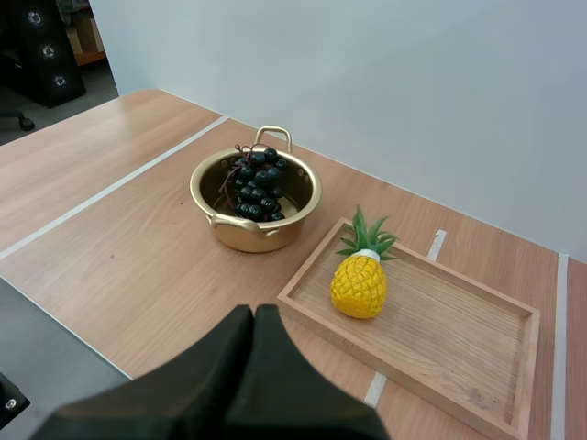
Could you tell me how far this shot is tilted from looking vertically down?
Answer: Roughly 46°
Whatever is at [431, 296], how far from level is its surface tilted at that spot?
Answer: Roughly 1°
